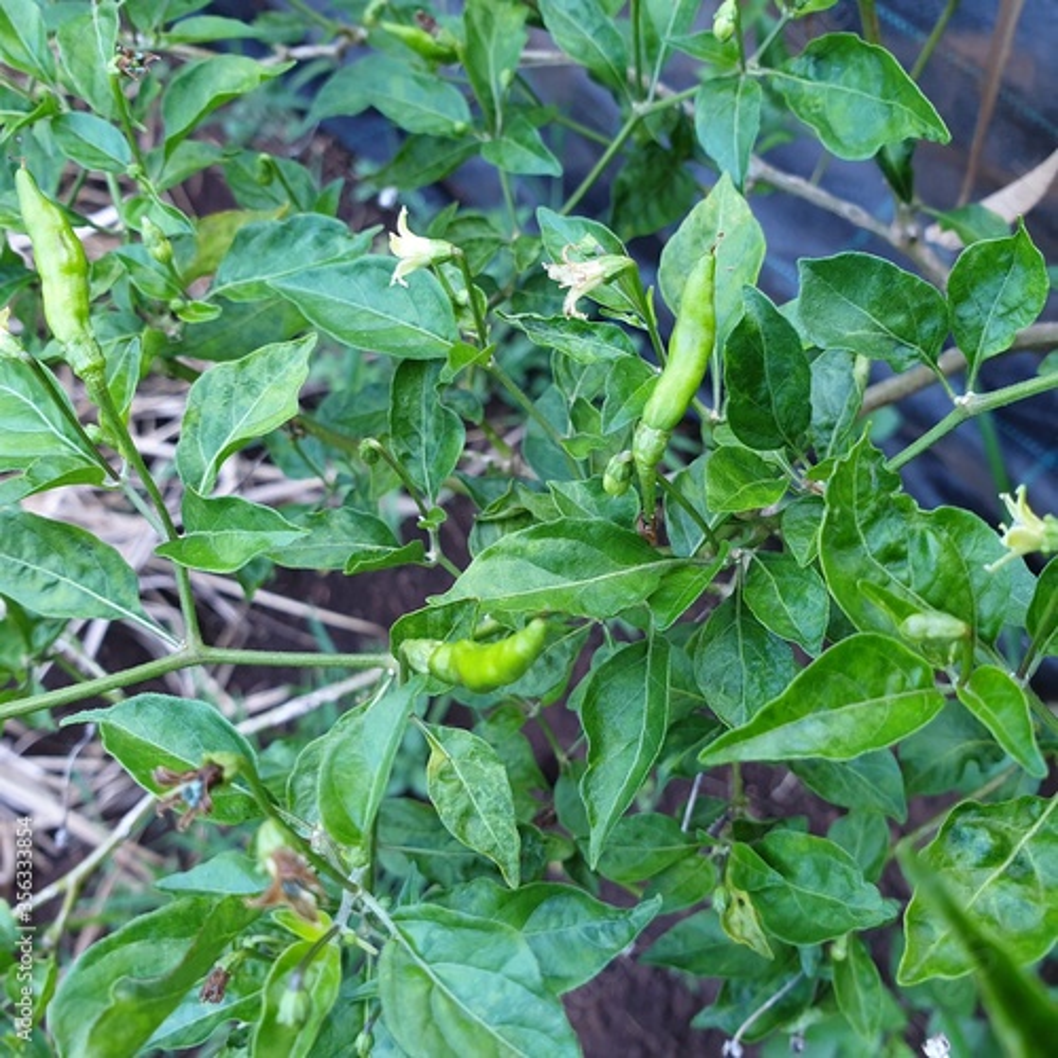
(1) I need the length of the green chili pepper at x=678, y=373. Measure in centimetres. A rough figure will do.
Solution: 5 centimetres
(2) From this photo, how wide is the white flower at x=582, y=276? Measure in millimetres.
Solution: 15 millimetres
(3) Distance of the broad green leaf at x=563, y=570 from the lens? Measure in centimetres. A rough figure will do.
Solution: 35 centimetres
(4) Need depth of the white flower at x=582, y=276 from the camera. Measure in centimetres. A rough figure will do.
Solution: 37 centimetres
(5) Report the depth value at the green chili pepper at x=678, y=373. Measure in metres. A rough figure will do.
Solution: 0.34 metres
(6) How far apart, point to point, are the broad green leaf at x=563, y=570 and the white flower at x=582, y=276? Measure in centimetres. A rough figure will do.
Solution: 6 centimetres
